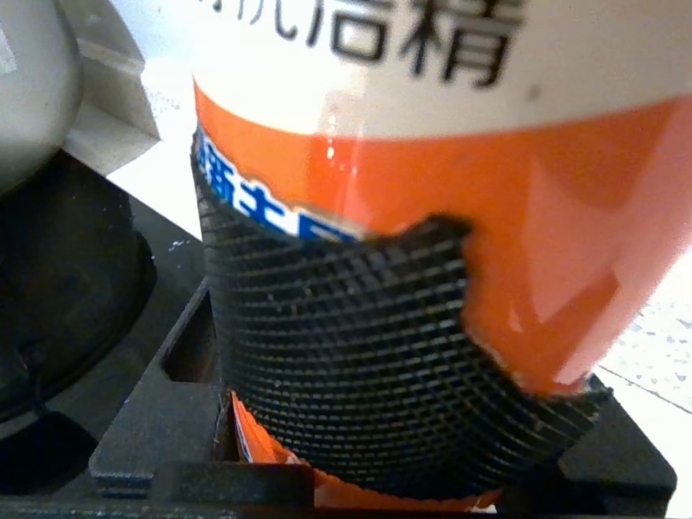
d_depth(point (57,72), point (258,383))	19 centimeters
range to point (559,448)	7 centimeters
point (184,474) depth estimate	6 centimeters
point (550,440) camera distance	7 centimeters
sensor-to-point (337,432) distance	7 centimeters
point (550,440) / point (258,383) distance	4 centimeters
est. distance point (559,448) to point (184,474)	6 centimeters
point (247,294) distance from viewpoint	6 centimeters
